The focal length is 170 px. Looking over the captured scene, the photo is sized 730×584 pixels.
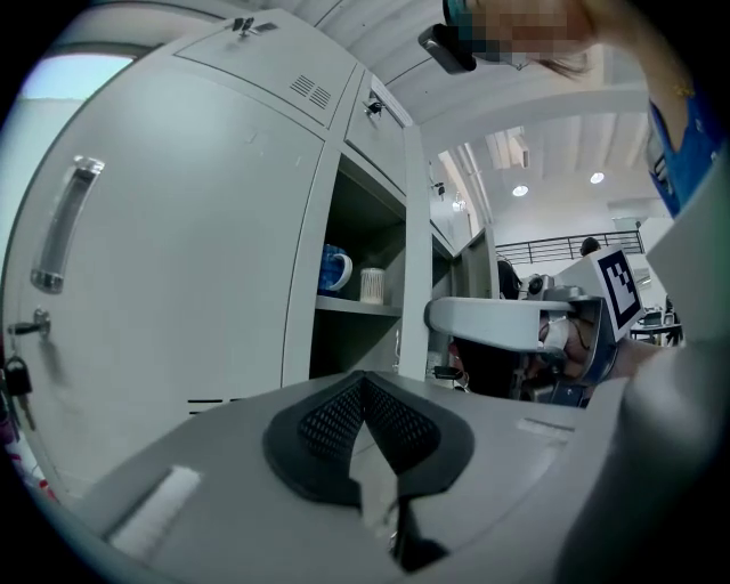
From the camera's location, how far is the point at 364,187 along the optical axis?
0.950ft

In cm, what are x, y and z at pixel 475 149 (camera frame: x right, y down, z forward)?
(271.0, -346.5, 312.9)

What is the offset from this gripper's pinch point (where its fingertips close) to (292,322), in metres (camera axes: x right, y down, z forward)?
(-0.078, -0.022, 0.046)

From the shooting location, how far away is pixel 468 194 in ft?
13.85

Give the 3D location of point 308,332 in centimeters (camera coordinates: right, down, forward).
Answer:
(-5.8, 4.3, 16.7)

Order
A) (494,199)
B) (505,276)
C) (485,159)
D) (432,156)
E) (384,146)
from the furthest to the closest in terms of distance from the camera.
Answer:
(494,199), (485,159), (505,276), (432,156), (384,146)

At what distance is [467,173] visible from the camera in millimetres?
3768

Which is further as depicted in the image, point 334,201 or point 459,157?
point 459,157

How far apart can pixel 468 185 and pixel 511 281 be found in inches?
176.31

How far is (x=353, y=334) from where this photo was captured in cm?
49.9

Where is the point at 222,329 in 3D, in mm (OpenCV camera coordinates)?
(-112, 31, 111)

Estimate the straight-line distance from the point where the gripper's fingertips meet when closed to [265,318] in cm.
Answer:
10.3

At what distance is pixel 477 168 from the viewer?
3.63 m

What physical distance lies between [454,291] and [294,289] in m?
0.59

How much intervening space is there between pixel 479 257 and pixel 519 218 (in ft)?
22.52

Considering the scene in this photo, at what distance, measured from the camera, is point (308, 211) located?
17.1cm

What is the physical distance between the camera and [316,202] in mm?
179

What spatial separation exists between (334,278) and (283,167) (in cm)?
18.1

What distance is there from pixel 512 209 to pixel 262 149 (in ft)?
24.14

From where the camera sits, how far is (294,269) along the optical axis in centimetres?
16.0

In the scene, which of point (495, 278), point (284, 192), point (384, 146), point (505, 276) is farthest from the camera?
point (505, 276)

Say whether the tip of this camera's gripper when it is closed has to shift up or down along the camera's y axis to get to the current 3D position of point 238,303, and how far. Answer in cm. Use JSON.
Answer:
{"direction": "up", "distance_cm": 4.2}

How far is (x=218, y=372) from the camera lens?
0.342 feet

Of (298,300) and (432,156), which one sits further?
(432,156)

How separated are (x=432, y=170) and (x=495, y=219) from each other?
6.58 meters

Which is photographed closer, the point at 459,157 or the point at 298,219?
the point at 298,219

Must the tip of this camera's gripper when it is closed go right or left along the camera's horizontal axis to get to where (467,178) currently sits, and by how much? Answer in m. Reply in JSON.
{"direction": "right", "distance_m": 2.781}
